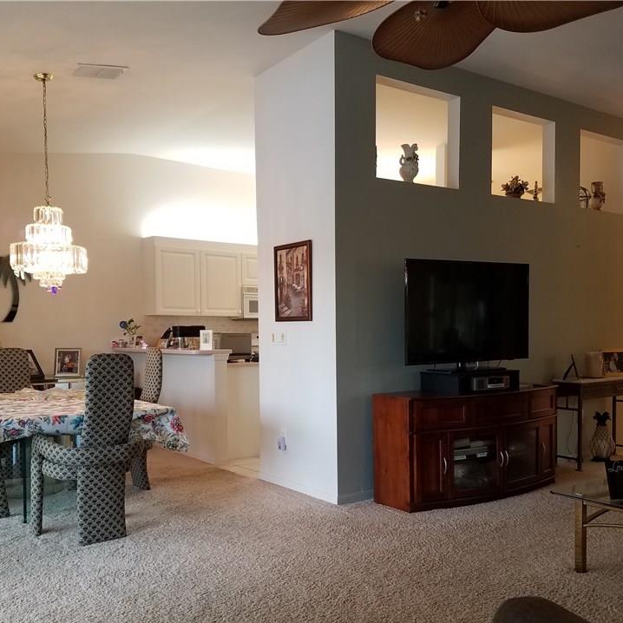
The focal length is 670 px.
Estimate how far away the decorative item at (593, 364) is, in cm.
623.1
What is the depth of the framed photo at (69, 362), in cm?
708.0
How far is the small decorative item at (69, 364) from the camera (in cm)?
708.0
